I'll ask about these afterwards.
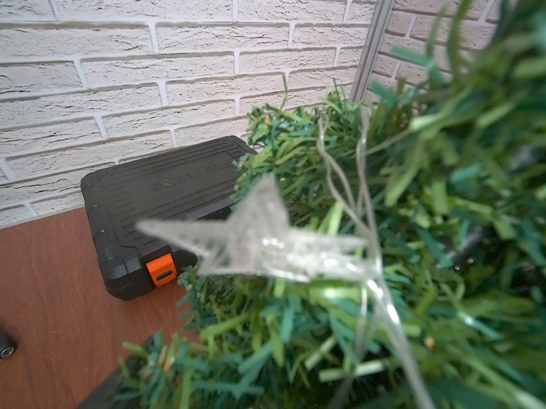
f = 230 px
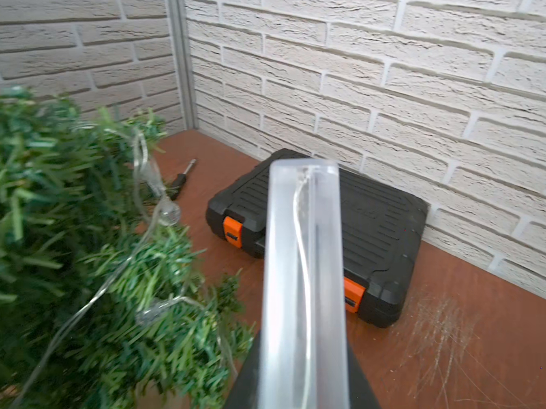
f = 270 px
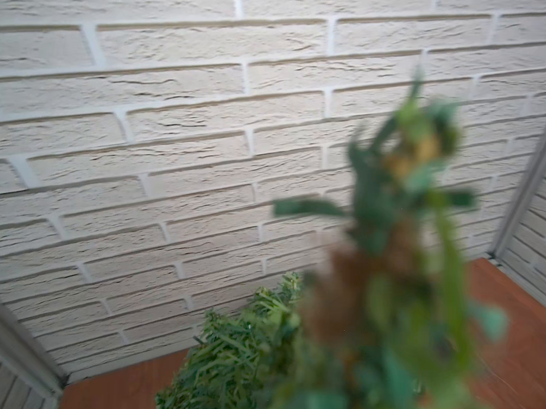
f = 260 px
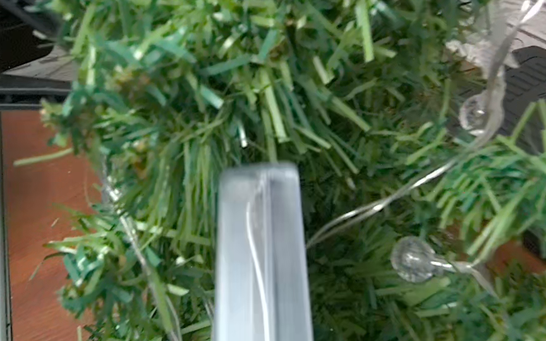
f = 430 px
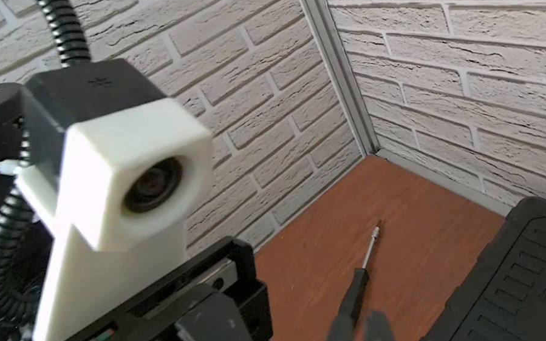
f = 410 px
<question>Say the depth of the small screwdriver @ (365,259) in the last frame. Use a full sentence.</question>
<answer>The distance between the camera and the small screwdriver @ (365,259) in the last frame comes out to 25.3 inches.</answer>
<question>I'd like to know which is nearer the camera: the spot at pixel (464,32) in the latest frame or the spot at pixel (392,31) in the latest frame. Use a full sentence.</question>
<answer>Comparing the spot at pixel (464,32) in the latest frame with the spot at pixel (392,31) in the latest frame, the nearer to the camera is the spot at pixel (464,32) in the latest frame.</answer>
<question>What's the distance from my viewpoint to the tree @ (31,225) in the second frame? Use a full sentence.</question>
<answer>From the look of it, the tree @ (31,225) in the second frame is 5.5 inches from the camera.</answer>
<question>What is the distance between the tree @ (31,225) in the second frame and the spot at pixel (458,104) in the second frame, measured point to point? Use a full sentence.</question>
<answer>From the tree @ (31,225) in the second frame to the spot at pixel (458,104) in the second frame it is 21.3 inches.</answer>
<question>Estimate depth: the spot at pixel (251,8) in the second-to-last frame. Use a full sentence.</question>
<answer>In camera coordinates, the spot at pixel (251,8) in the second-to-last frame has a depth of 4.1 inches.</answer>
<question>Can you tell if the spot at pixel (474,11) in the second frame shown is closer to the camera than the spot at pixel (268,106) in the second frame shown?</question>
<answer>yes</answer>
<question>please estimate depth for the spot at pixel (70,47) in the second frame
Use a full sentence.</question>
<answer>The camera depth at the spot at pixel (70,47) in the second frame is 25.6 inches.</answer>
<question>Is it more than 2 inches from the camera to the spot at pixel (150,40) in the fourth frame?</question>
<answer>yes</answer>
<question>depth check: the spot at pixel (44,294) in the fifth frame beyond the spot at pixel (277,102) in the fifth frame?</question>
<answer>no</answer>
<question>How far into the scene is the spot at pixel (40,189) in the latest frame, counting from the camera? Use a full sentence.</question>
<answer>The picture puts the spot at pixel (40,189) in the latest frame at a depth of 5.5 inches.</answer>
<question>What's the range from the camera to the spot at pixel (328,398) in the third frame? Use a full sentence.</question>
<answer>The camera is separated from the spot at pixel (328,398) in the third frame by 2.7 inches.</answer>
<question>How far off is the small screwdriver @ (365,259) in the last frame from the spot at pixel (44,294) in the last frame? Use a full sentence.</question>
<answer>The direct distance between the spot at pixel (44,294) in the last frame and the small screwdriver @ (365,259) in the last frame works out to 21.2 inches.</answer>
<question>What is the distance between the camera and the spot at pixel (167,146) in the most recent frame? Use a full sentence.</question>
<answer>The spot at pixel (167,146) in the most recent frame is at a depth of 4.5 inches.</answer>
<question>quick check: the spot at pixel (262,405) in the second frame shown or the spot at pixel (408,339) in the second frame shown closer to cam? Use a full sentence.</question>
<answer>From the camera's viewpoint, the closer of the spot at pixel (262,405) in the second frame shown and the spot at pixel (408,339) in the second frame shown is the spot at pixel (262,405) in the second frame shown.</answer>
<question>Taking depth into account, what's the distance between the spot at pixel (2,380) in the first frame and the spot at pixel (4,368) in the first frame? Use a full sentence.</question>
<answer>Measured in 3D, the distance from the spot at pixel (2,380) in the first frame to the spot at pixel (4,368) in the first frame is 0.5 inches.</answer>
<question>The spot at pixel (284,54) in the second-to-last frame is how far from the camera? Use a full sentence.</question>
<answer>Seen from the camera, the spot at pixel (284,54) in the second-to-last frame lies at a depth of 4.2 inches.</answer>
